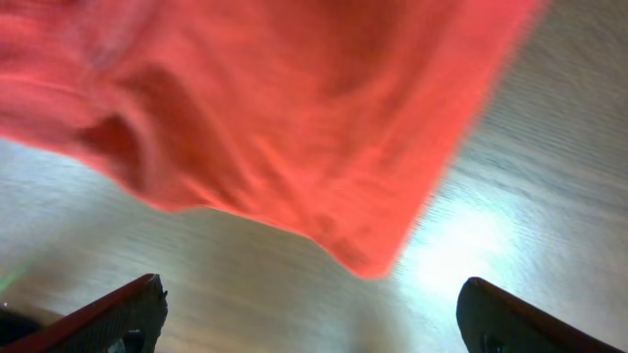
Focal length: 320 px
Point (93, 262) lies at roughly 29 cm from the camera.
Looking through the camera, point (546, 252) is about 21 cm away.
Comparing point (208, 286) with point (359, 182), the object at greater depth is point (208, 286).
In this photo, of point (416, 61) and point (413, 261), the more distant one is point (413, 261).
Taking depth into account, point (546, 252) and point (563, 108) are 10 cm apart.
Relative to the camera, point (563, 108) sits at a depth of 16 cm.
